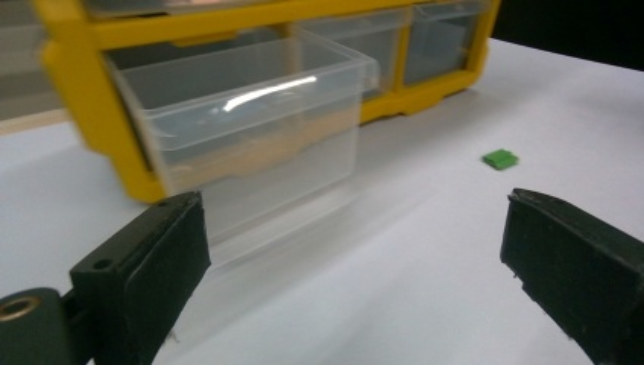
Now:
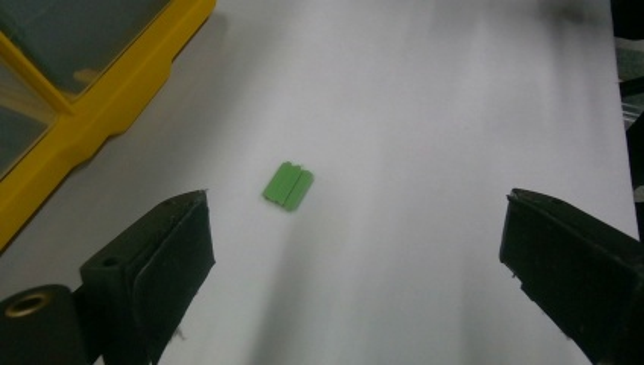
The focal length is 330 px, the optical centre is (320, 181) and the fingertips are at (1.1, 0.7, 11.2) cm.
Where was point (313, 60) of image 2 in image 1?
[533, 120]
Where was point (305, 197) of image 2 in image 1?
[511, 166]
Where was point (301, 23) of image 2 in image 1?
[528, 105]
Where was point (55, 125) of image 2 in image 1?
[387, 94]
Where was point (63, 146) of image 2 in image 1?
[388, 101]
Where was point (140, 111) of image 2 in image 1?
[419, 111]
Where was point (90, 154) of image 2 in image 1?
[391, 113]
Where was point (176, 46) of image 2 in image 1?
[446, 91]
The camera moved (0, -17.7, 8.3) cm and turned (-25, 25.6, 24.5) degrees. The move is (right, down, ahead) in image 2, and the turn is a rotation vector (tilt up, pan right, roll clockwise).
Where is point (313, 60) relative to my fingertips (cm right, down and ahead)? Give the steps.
Same point in image 1: (533, 120)
Lens distortion: small
With the camera's turn undone = (533, 120) rotated by (25, -25.6, -24.5) degrees = (313, -92)
Disparity in y = -92 - 60 = -152 px
Pixels from centre = -92 - 181 = -273 px
Depth = (focal length * move down - pixels from centre * move ahead) / disparity = (330 * (-17.7) - (-273) * 8.3) / (-152) = (-5841 - (-2265.9)) / (-152) = -3575.1 / (-152) = 23.5 cm
Right of the camera = (x - centre x) * depth / focal length = (313 - 320) * 23.5 / 330 = -0.5 cm
Down from the camera = (y - centre y) * depth / focal length = (60 - 181) * 23.5 / 330 = -8.6 cm
From the fingertips = (right, down, depth) - fingertips = (-0.5, -8.6, 23.5) - (1.1, 0.7, 11.2) = (-1.6, -9.3, 12.3) cm
Between the fingers? no
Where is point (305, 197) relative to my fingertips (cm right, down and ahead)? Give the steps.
Same point in image 1: (511, 166)
Lens distortion: small
With the camera's turn undone = (511, 166) rotated by (25, -25.6, -24.5) degrees = (308, -29)
Disparity in y = -29 - 197 = -226 px
Pixels from centre = -29 - 181 = -210 px
Depth = (focal length * move down - pixels from centre * move ahead) / disparity = (330 * (-17.7) - (-210) * 8.3) / (-226) = (-5841 - (-1743)) / (-226) = -4098 / (-226) = 18.1 cm
Right of the camera = (x - centre x) * depth / focal length = (305 - 320) * 18.1 / 330 = -0.8 cm
Down from the camera = (y - centre y) * depth / focal length = (197 - 181) * 18.1 / 330 = 0.9 cm
From the fingertips = (right, down, depth) - fingertips = (-0.8, 0.9, 18.1) - (1.1, 0.7, 11.2) = (-1.9, 0.2, 6.9) cm
Between the fingers? no
